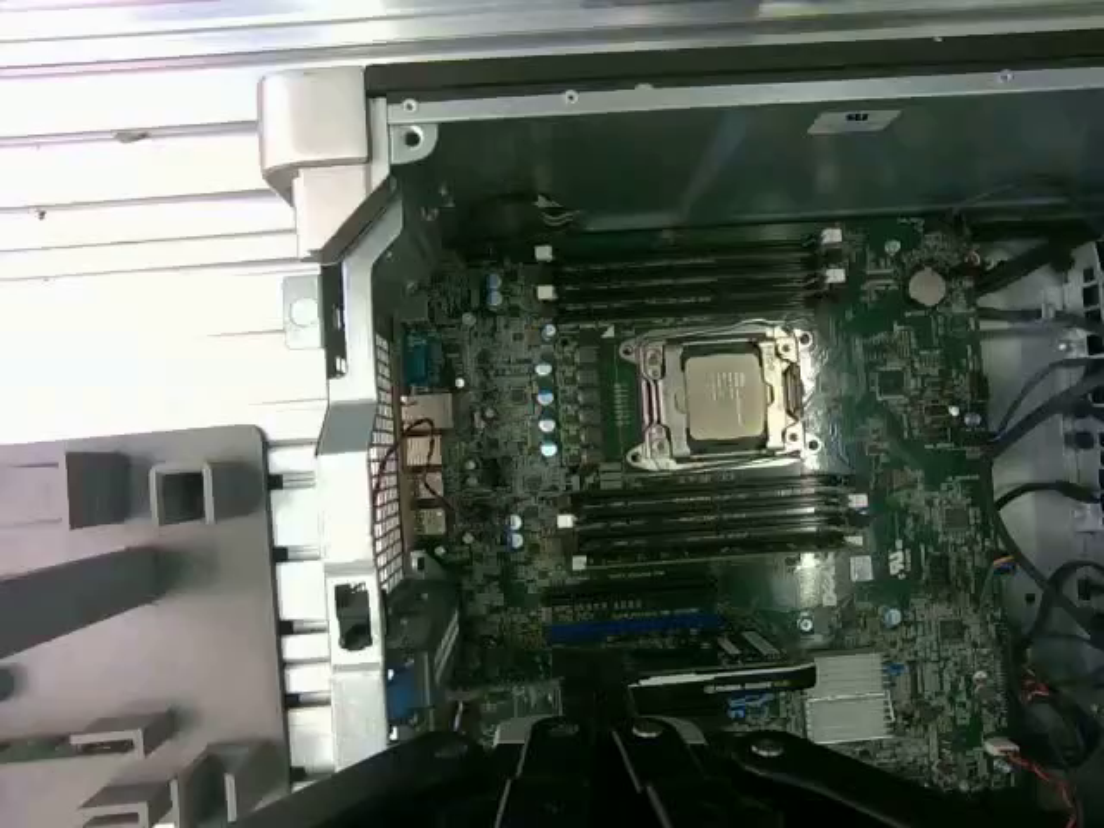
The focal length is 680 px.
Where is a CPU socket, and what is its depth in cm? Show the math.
Position in the image: (721, 388)
Opposite edges: (642, 402), (804, 389)
Apparent size = √((804 - 642)² + (402 - 389)²) = 163 px
Physical size ≈ 8.5 cm
Distance from the camera = focal length × physical size / apparent size = 680 × 8.5 / 163 = 35.5 cm
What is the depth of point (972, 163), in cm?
29.6
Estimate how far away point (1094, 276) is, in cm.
36.2
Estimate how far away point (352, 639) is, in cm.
20.4
